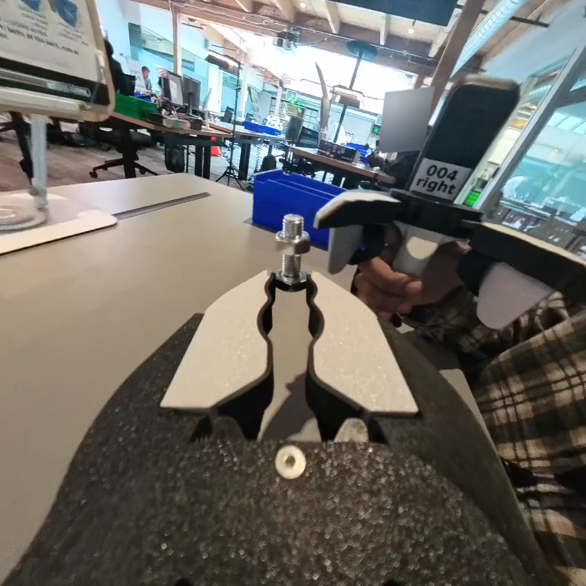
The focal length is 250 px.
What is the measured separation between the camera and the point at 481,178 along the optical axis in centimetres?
405.1

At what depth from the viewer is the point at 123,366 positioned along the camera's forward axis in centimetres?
21.1

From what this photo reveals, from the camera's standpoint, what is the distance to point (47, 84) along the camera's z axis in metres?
0.303

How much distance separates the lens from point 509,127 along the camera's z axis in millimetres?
3761

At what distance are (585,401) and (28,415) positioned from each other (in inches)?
17.88

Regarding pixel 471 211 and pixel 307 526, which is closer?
pixel 307 526

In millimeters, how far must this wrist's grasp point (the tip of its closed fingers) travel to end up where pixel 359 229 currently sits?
73

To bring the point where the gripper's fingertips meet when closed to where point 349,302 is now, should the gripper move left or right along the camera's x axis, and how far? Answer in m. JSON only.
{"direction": "right", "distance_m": 0.025}

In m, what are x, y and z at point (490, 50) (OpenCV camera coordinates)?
(3.837, -4.709, 4.780)

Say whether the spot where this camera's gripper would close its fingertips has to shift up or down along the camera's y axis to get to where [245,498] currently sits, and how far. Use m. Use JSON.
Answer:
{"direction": "down", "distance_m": 0.047}

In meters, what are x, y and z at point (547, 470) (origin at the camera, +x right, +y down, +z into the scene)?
(0.235, 0.164, 0.227)

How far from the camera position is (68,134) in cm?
334.2

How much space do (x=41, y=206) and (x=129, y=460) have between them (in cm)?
52.8

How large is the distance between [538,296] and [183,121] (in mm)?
2729

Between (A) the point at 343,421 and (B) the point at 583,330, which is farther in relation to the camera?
(B) the point at 583,330

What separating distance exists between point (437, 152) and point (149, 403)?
9.76 inches

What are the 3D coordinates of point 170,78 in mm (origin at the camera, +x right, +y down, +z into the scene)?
(-1388, -2426, 2778)

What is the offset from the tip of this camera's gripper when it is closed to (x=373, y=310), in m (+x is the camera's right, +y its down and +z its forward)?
(0.076, 0.026, 0.087)

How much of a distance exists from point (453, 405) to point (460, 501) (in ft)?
0.081

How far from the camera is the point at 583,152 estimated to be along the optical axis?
8.048 feet

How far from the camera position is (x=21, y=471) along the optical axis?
143 mm

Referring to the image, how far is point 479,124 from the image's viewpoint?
6.96 inches

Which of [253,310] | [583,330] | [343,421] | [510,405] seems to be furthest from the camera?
[510,405]

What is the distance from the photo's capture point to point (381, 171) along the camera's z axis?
1737 millimetres

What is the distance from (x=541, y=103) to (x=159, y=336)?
4769mm

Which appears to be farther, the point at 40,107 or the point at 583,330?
the point at 40,107

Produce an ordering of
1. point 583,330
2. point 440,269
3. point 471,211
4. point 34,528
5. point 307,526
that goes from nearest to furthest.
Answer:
point 307,526 < point 34,528 < point 471,211 < point 440,269 < point 583,330
